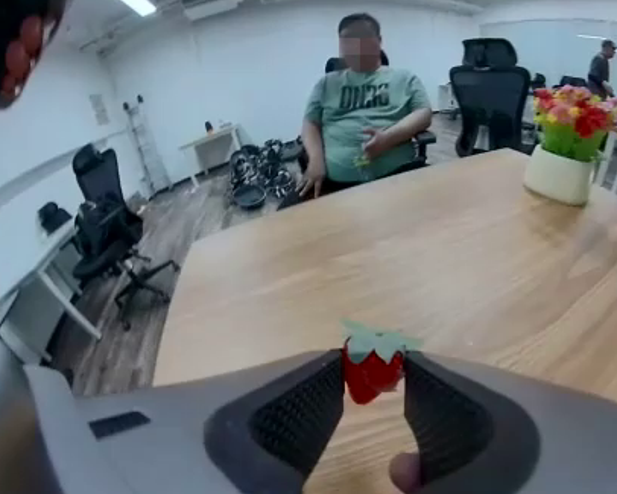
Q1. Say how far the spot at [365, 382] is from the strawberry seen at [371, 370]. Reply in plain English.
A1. The 3D distance between the spot at [365, 382] and the strawberry seen at [371, 370] comes to 8 mm.

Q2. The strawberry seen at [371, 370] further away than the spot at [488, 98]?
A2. nope

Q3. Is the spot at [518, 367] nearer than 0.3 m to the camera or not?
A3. yep

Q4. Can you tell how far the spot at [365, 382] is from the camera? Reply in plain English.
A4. Along the camera's viewing axis, the spot at [365, 382] is 103 mm out.

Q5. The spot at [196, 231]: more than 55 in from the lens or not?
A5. yep

